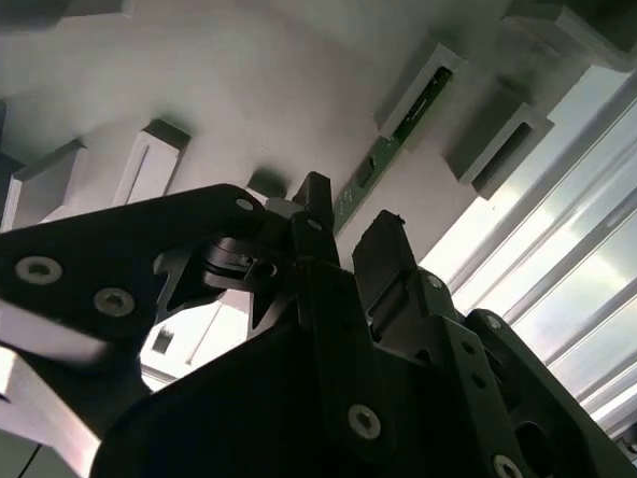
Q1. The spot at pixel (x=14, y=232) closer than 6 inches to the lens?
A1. yes

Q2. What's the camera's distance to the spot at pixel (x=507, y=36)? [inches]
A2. 6.0 inches

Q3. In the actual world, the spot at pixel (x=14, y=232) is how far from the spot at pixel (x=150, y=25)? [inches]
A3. 4.5 inches

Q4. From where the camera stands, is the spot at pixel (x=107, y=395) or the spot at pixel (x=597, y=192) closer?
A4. the spot at pixel (x=107, y=395)

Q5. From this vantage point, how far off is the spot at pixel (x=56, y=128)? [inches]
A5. 7.1 inches

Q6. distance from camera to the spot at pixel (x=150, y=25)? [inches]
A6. 6.2 inches

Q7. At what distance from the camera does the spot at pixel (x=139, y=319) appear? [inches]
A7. 2.8 inches

